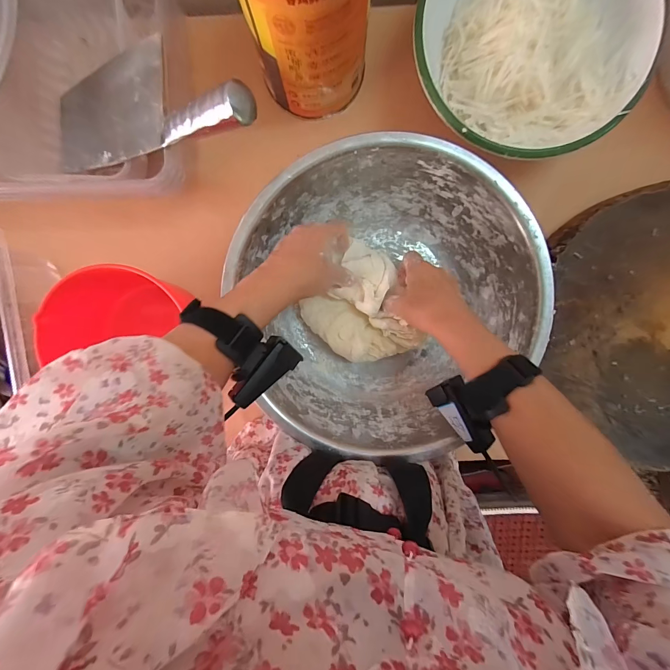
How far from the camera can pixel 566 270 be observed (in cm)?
40.6

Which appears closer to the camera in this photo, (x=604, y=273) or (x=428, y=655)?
(x=428, y=655)

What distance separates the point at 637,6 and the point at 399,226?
1.000ft

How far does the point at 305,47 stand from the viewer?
305 millimetres

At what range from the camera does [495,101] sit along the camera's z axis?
1.132 feet

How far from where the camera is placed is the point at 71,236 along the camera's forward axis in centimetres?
44.1

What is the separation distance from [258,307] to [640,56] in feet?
1.487

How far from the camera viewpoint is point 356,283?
400mm

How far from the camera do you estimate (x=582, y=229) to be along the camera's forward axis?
0.394 meters

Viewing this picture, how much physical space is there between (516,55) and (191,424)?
0.437 m

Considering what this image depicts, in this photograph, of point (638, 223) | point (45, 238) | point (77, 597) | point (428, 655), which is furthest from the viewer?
point (45, 238)

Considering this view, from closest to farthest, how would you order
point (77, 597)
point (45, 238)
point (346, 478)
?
point (77, 597) → point (346, 478) → point (45, 238)

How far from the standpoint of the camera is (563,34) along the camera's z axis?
12.39 inches

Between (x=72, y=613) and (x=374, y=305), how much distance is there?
338mm

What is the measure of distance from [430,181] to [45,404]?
399 millimetres

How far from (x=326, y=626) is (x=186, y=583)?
0.066 m

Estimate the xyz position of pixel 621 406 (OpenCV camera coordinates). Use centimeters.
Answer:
(36.9, 9.2, 41.9)

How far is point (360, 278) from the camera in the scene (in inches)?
15.54

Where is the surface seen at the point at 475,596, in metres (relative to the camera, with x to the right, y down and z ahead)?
(0.070, 0.130, 0.162)

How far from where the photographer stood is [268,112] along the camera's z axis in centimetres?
42.3

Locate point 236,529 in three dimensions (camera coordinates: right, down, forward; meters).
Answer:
(-0.044, 0.086, 0.145)

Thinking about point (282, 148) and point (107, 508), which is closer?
point (107, 508)

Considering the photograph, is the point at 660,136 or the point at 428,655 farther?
the point at 660,136
